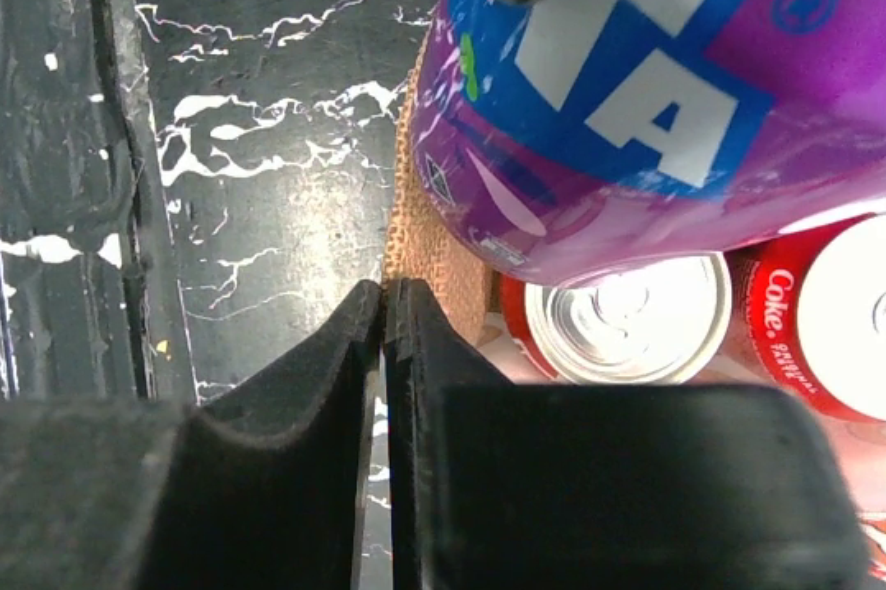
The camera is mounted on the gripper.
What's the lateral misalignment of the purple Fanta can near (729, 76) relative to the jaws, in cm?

3.4 right

